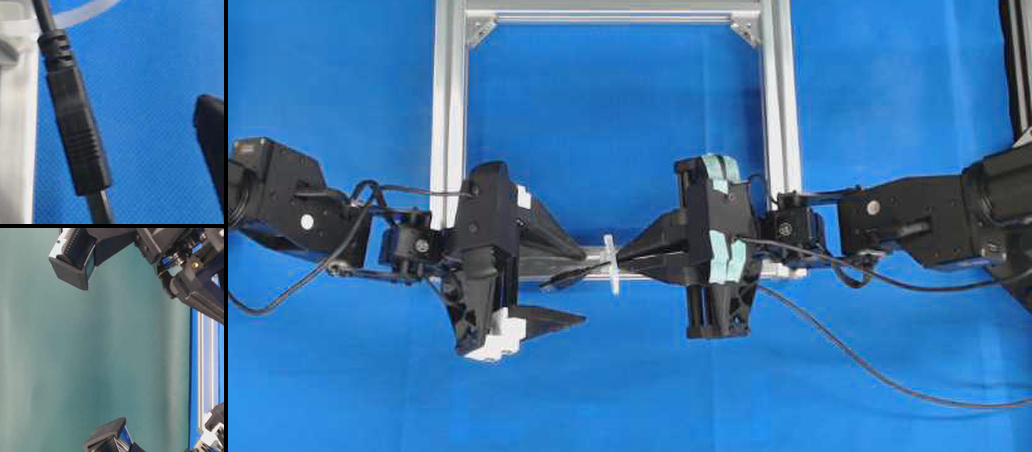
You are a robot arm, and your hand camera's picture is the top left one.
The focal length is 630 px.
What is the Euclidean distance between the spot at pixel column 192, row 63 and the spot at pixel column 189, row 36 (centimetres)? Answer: Roughly 1.1 centimetres.
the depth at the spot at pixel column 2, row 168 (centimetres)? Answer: The depth is 13.9 centimetres.
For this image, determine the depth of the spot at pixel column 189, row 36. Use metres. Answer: Looks like 0.226 metres.
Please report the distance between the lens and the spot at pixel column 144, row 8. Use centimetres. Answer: 22.5 centimetres, roughly.
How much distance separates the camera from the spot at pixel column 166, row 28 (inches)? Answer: 8.8 inches, roughly.
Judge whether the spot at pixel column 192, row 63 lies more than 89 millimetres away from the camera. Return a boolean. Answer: True
